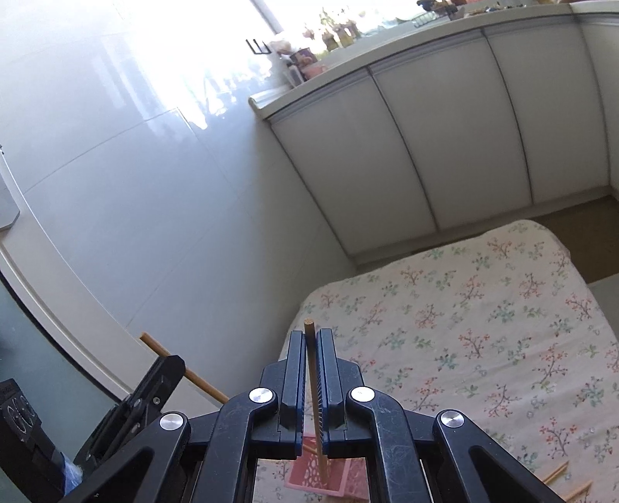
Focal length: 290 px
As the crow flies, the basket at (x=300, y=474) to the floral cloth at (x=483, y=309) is 37.4 centimetres.
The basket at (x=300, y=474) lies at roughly 27.7 centimetres from the camera.
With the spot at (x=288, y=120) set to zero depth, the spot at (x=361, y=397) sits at -81.7 centimetres.
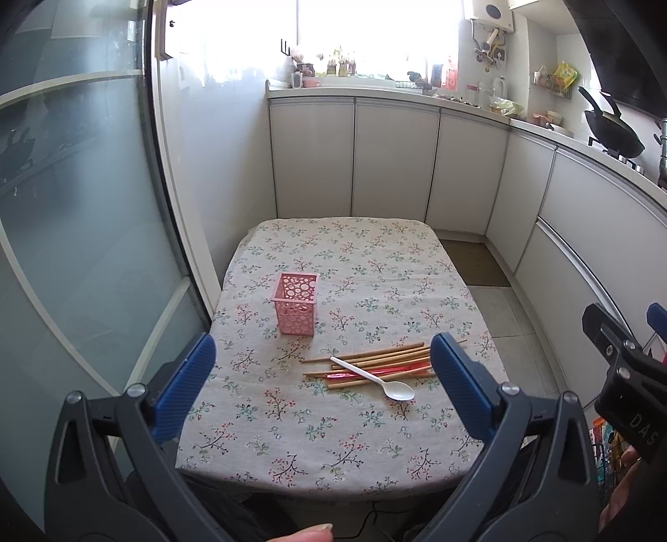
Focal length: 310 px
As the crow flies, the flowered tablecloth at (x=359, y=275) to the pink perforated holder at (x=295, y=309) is 24.1 centimetres.
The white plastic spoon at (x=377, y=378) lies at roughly 38.2 centimetres from the camera.
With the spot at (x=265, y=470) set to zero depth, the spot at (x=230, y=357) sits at 16.0 centimetres.
